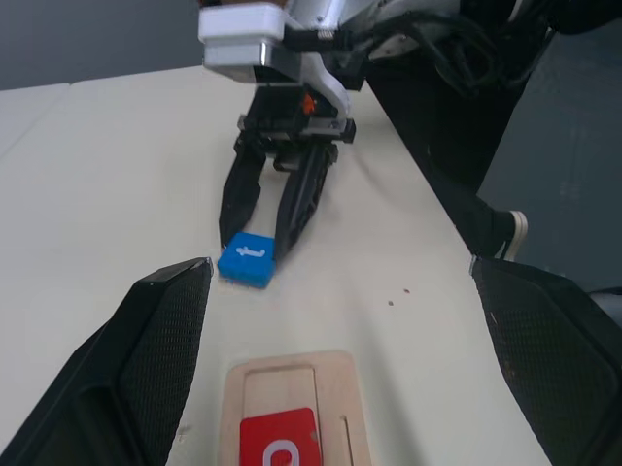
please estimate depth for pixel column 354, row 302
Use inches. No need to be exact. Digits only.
8
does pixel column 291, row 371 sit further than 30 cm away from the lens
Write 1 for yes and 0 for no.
0
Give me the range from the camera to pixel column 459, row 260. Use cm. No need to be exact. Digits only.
23
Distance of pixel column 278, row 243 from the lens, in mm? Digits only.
223
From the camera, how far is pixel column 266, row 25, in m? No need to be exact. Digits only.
0.16
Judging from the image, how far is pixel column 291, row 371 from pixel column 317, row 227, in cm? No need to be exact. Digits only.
11
